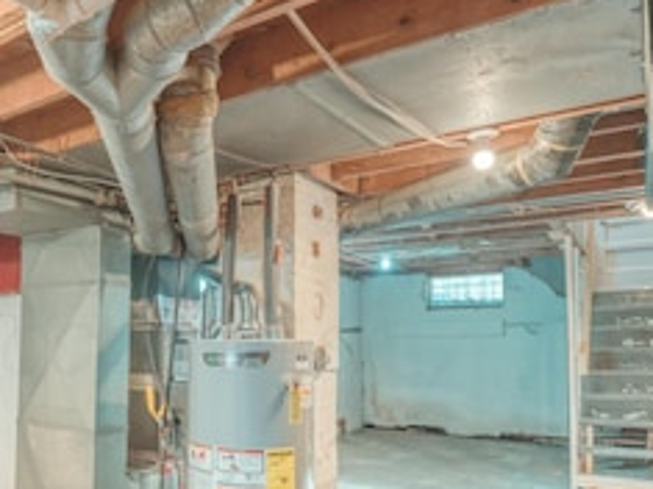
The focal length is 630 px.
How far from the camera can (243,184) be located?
3.24 metres

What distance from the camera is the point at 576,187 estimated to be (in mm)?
4053

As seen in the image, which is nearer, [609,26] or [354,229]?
[609,26]

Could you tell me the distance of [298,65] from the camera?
212 centimetres

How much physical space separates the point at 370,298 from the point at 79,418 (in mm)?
6586

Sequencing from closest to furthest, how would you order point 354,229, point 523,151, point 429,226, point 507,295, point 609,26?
point 609,26, point 523,151, point 354,229, point 429,226, point 507,295

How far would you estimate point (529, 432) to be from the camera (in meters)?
8.27

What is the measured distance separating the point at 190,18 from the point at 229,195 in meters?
1.81

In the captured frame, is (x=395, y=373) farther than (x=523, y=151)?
Yes

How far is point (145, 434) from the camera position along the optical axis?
12.2ft

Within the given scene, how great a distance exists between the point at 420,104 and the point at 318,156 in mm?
638

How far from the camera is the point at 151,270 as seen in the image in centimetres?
375

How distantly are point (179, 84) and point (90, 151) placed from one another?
0.88 meters

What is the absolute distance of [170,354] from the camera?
3636 mm

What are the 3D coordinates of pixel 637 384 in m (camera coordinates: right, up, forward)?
(2.27, -1.16, 5.46)

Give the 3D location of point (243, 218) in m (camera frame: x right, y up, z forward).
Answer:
(-0.47, 0.11, 3.24)

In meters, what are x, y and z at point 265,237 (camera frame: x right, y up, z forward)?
(-0.34, 0.01, 3.14)

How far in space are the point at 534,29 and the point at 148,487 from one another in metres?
2.83

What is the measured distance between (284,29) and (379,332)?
7361 millimetres

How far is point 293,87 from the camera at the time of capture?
7.14 feet

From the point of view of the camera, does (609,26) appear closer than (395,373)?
Yes

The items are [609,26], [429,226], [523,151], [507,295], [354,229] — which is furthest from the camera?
[507,295]

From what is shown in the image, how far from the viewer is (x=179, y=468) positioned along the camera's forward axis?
314cm
